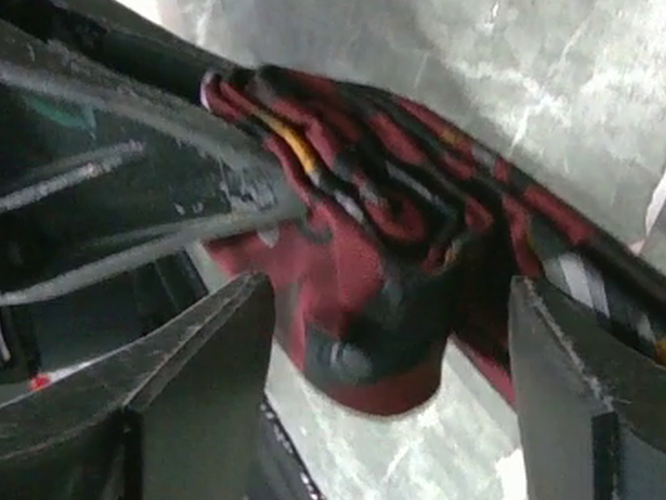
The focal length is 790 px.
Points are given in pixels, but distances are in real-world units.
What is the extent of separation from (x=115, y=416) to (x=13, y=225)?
0.118m

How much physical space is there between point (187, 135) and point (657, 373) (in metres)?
0.110

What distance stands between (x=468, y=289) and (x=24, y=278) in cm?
10.8

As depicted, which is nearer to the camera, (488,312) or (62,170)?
(488,312)

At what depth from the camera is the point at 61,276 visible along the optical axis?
190mm

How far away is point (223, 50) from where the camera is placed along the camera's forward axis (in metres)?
0.277

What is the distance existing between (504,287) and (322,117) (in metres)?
0.053

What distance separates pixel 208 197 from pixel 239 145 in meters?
0.016

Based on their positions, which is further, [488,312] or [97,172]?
[97,172]

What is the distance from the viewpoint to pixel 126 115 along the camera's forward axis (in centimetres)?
16.8

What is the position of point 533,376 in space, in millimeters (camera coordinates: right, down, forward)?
(33, 21, 128)

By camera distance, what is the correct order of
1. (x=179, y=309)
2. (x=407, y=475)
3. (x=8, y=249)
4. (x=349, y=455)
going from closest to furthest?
(x=8, y=249) < (x=407, y=475) < (x=349, y=455) < (x=179, y=309)

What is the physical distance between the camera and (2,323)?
37.1 cm

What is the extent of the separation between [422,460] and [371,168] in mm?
103

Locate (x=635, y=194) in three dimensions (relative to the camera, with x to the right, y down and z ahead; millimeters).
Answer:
(50, -9, 127)

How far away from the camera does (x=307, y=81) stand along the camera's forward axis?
175 millimetres

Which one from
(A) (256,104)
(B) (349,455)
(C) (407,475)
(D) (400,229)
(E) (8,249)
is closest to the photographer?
(D) (400,229)

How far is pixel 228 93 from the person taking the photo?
6.80 inches

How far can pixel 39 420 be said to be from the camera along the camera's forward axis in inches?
3.29

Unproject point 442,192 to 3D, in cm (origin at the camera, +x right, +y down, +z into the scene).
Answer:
(2.1, -1.1, 14.6)

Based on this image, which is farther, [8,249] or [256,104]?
[8,249]

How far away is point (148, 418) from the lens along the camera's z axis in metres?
0.092

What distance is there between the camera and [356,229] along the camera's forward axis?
0.471ft
